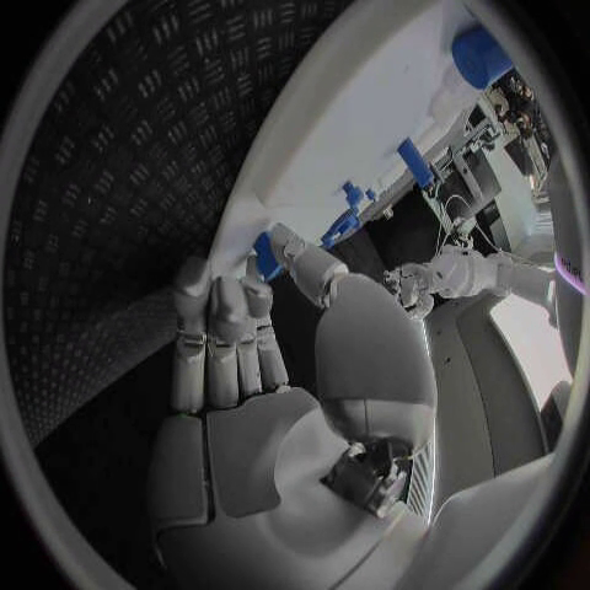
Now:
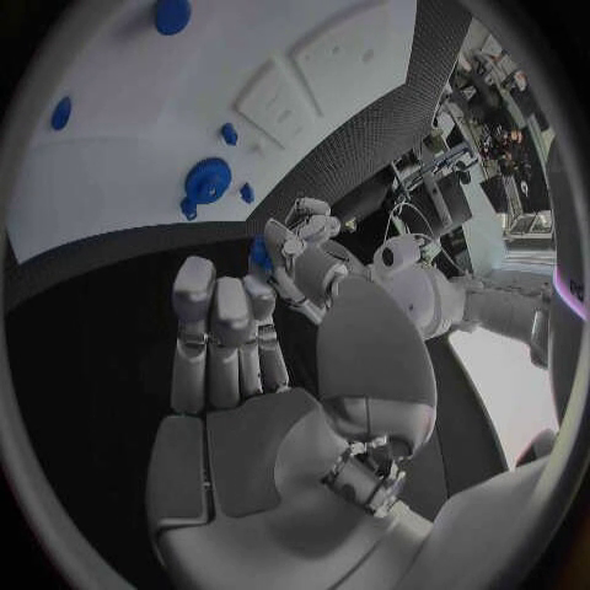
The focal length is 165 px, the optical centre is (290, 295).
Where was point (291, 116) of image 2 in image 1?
[396, 173]
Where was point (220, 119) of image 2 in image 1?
[368, 185]
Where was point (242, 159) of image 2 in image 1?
[362, 201]
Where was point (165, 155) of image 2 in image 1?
[338, 209]
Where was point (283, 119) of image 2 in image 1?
[392, 177]
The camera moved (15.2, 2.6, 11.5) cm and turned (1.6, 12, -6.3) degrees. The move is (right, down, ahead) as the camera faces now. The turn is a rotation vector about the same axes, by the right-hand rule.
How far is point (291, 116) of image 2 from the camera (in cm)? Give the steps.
Match in image 1: (396, 173)
Lens distortion: too large to triangulate
Depth: about 15.5 cm
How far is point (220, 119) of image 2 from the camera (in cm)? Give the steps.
Match in image 1: (368, 185)
Lens distortion: too large to triangulate
Depth: about 11.9 cm
